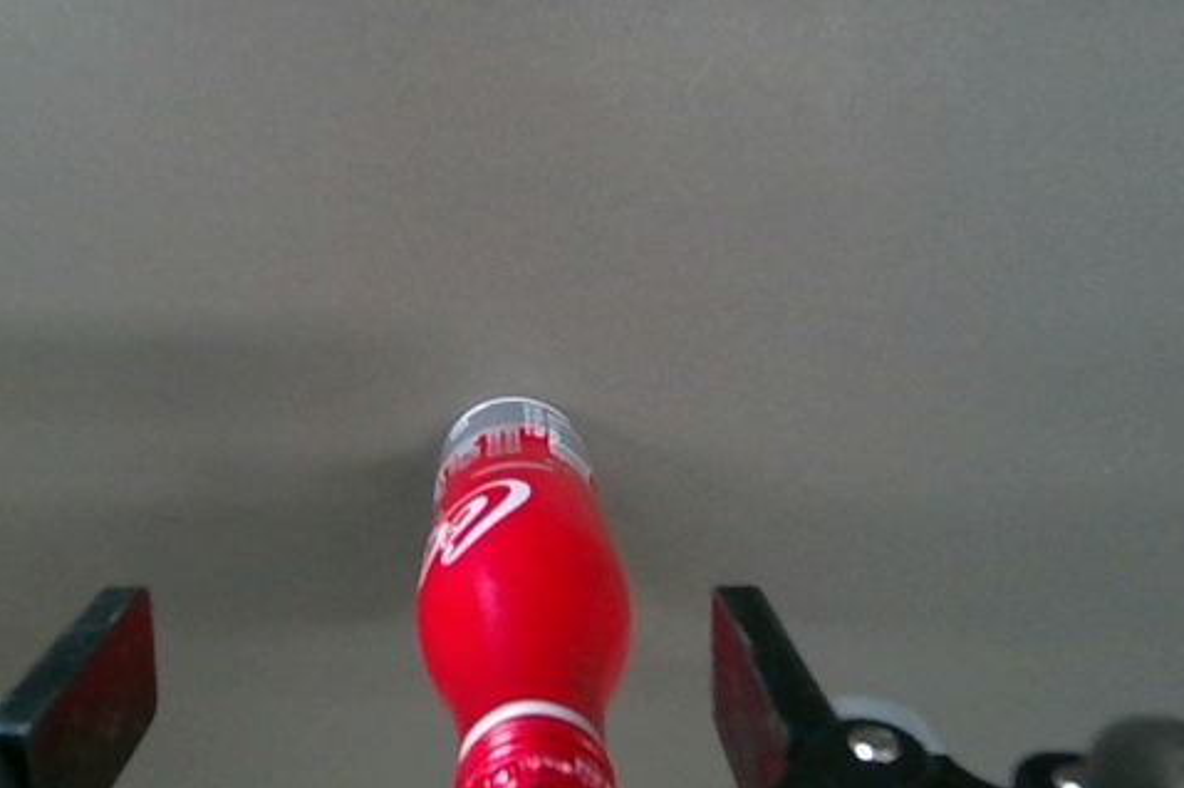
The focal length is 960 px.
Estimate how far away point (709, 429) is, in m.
0.324
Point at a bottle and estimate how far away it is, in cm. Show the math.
Position in the image: (523, 598)
Opposite edges: (419, 633), (627, 633)
Size in pixels = 627 - 419 = 208 px
Real size ≈ 4.5 cm
Depth = focal length × real size / size in pixels = 960 × 4.5 / 208 = 20.8 cm
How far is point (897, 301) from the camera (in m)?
0.319
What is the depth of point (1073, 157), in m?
0.312
